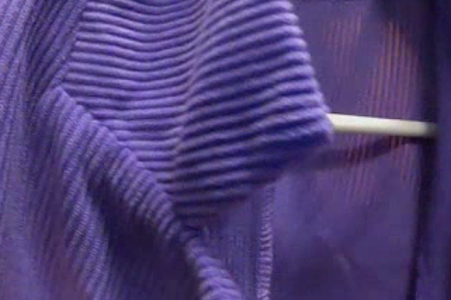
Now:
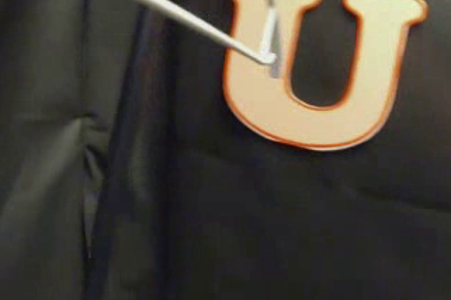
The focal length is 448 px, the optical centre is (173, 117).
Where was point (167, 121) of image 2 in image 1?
hidden
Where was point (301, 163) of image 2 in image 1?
hidden
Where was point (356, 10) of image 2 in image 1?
hidden
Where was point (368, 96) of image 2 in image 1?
hidden
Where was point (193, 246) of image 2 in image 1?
hidden
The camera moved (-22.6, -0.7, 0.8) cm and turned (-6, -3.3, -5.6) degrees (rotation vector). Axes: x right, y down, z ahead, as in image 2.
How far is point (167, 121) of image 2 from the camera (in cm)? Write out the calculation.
Match in image 1: hidden, so can't triangulate
Depth by eye ≈ 82.6 cm
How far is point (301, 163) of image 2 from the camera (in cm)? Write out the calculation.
Match in image 1: hidden, so can't triangulate
Depth by eye ≈ 70.7 cm
